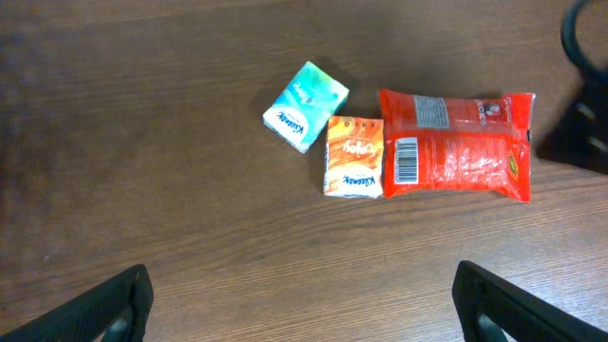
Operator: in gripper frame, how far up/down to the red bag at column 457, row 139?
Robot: down 1.1 inches
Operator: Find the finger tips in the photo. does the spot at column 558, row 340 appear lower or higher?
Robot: lower
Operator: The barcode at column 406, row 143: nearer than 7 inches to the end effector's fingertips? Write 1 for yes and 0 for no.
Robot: 0
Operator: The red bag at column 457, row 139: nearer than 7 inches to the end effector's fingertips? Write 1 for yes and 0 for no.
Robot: 0
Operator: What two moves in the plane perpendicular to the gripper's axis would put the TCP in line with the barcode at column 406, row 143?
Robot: right 3.8 inches, down 1.3 inches
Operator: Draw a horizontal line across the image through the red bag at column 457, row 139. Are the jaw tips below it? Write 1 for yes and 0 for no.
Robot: 1
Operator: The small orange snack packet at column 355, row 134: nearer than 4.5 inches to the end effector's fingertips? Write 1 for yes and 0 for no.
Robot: 0
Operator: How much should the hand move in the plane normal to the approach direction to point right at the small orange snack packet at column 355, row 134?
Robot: right 1.9 inches, down 1.0 inches
